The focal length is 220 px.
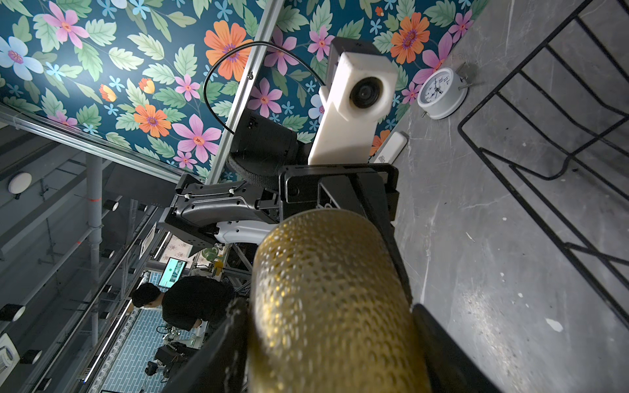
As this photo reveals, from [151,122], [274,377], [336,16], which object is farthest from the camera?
[151,122]

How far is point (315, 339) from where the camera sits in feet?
0.218

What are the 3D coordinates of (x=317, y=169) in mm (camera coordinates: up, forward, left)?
(15, 168, 8)

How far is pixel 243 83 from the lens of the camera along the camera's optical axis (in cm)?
54.5

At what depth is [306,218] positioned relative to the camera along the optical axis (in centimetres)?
9.7

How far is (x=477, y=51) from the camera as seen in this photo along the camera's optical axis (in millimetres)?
447

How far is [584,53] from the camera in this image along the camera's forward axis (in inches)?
11.37

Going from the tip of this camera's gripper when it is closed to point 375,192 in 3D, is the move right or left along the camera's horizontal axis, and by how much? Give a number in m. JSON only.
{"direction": "right", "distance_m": 0.034}

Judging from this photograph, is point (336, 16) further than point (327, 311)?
Yes

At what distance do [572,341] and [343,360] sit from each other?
11.77 inches

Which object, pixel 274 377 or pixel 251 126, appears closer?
pixel 274 377

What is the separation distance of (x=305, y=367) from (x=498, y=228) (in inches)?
13.61

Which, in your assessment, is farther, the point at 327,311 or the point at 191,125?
the point at 191,125

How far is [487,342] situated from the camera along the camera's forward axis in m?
0.276

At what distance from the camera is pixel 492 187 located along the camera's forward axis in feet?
1.099

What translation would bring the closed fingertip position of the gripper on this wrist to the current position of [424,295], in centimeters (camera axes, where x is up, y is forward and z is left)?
(-11.7, 27.7, -16.0)

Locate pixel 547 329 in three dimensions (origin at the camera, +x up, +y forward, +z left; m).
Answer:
(-0.141, 0.236, -0.233)

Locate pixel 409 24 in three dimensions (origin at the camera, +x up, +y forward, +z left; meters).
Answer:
(0.380, 0.542, -0.196)

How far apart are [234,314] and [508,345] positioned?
1.085 feet

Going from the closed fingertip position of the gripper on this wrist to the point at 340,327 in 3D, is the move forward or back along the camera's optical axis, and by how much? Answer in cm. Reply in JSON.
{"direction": "back", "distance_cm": 2.6}

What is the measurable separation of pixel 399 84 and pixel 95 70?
2.535 feet

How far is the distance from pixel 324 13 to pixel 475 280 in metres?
0.587

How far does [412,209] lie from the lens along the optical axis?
45.6 cm

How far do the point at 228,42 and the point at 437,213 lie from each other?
588mm

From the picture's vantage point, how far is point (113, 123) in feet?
2.003

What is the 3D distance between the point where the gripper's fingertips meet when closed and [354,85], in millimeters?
113

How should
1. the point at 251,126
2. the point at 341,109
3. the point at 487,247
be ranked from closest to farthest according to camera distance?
the point at 341,109, the point at 251,126, the point at 487,247
